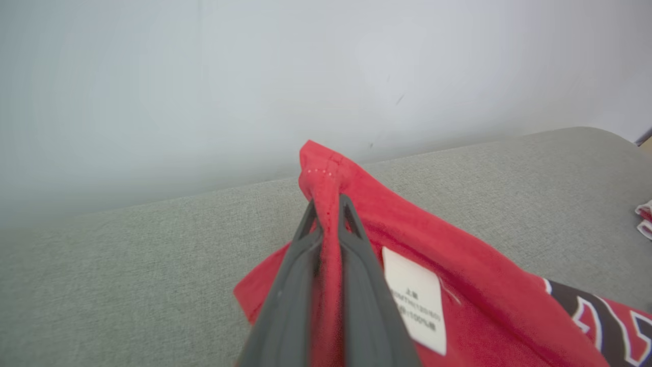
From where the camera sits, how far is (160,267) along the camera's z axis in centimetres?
17.0

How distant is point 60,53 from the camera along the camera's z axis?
210 mm

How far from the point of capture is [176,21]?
8.76 inches

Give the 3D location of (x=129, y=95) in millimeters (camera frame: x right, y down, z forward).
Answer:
(-202, -83, 254)

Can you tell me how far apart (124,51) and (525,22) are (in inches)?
19.60

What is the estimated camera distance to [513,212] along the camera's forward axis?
8.86 inches

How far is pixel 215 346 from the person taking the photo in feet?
0.454

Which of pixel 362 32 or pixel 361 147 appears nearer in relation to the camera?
pixel 362 32

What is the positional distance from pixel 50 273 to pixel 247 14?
0.863 ft

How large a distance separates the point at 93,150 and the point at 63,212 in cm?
13.1

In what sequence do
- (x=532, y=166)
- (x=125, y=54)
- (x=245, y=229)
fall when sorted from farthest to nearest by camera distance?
(x=532, y=166), (x=125, y=54), (x=245, y=229)

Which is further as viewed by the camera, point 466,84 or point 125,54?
point 466,84

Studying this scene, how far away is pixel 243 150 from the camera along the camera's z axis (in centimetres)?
35.1

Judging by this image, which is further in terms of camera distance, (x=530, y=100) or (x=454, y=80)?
(x=530, y=100)

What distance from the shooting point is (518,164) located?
0.281 metres

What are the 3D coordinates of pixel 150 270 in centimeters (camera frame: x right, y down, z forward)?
(-11.9, 6.7, 16.9)

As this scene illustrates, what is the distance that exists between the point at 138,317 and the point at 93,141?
0.235m

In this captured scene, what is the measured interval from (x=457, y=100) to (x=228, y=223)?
401 mm

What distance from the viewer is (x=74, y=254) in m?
0.176

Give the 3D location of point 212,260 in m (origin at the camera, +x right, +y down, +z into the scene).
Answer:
(-0.079, 0.061, 0.176)

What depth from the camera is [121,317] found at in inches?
5.74

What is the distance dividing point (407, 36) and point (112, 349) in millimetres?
388

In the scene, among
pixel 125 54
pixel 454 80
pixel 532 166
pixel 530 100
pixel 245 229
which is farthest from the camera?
pixel 530 100
